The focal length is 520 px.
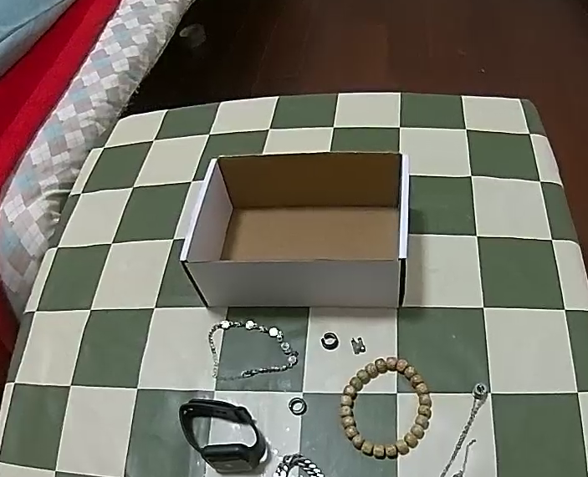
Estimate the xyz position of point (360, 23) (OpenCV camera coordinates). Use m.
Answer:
(0.173, -0.710, 1.585)

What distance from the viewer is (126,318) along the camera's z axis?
46.6 centimetres

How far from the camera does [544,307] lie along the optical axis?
1.323 feet

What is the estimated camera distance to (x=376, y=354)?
0.402m

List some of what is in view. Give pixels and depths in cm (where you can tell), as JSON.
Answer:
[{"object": "empty white cardboard box", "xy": [300, 233], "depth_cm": 48.8}, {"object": "black wristband", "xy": [222, 433], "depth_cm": 38.1}, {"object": "wooden bead bracelet", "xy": [388, 406]}, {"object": "thin beaded chain", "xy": [254, 350]}, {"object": "thin silver chain", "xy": [457, 450]}, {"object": "green-and-white checked table", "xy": [518, 308], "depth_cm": 40.6}]

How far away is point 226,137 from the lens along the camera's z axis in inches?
23.58

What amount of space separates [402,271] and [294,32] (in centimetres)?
139.8

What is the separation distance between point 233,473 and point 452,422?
0.173 m

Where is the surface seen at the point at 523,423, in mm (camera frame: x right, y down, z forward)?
(172, 139, 344)

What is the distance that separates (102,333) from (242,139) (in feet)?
0.868

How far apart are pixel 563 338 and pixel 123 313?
1.302 ft

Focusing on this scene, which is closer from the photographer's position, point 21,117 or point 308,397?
point 308,397

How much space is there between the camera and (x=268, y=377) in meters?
0.405

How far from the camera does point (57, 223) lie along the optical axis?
22.30 inches

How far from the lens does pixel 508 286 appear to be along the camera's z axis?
0.421 metres

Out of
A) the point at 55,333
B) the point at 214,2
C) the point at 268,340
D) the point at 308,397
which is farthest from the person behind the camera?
the point at 214,2

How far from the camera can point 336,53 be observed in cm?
148.0

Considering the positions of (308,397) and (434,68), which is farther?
(434,68)
